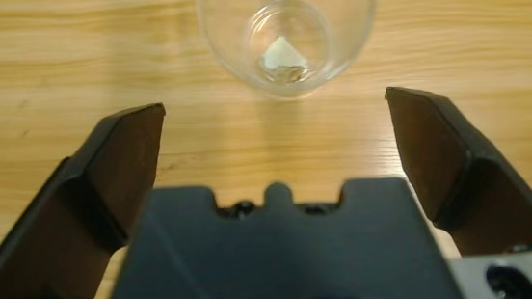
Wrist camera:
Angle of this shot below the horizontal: 82 degrees
